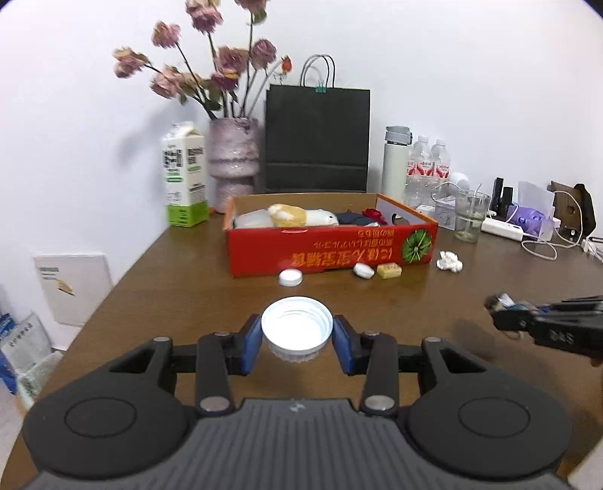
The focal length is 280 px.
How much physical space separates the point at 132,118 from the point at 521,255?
1.083 metres

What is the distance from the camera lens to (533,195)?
1.944 feet

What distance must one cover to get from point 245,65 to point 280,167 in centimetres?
26.2

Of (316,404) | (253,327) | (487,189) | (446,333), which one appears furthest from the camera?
(487,189)

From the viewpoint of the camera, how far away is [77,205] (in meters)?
0.733

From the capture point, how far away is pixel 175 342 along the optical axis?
0.257 meters

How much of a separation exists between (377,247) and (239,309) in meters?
0.217

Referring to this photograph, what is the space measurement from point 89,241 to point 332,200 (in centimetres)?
82.8

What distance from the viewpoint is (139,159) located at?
712 millimetres

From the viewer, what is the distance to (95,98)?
0.609 metres

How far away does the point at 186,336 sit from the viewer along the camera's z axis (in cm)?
26.8

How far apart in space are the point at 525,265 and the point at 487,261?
10.3cm

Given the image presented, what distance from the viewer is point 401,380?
21.7cm

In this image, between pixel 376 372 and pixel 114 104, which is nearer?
pixel 376 372

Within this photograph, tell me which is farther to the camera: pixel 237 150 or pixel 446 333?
pixel 237 150

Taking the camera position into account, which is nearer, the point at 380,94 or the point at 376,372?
the point at 376,372

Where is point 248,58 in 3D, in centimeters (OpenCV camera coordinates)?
(-10.7, -41.5, 49.2)

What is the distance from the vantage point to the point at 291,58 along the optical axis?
0.641 metres

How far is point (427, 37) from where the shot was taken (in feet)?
2.035

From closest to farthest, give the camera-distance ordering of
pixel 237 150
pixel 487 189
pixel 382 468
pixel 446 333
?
1. pixel 382 468
2. pixel 446 333
3. pixel 237 150
4. pixel 487 189

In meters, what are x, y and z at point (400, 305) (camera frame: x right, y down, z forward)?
(0.126, 0.065, 0.330)

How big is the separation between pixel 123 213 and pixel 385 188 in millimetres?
786

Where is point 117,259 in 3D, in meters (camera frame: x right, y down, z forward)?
(-0.626, 0.022, 0.826)
